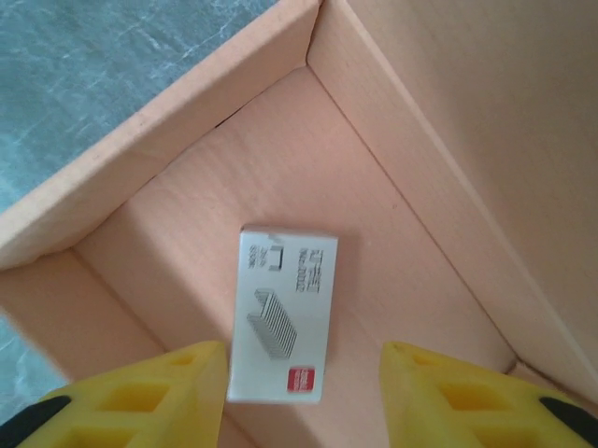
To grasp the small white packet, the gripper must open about 30 mm.
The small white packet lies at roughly 115 mm from the camera.
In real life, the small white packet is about 55 mm long.
